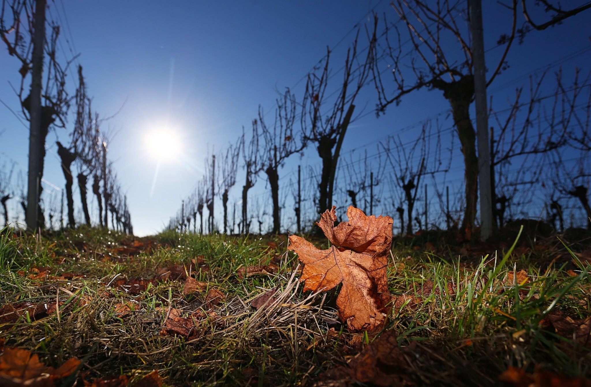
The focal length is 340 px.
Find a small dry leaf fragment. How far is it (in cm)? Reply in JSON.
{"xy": [350, 266], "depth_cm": 29.1}
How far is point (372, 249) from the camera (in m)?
0.291
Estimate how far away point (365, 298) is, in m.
0.279
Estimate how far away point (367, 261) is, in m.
0.289
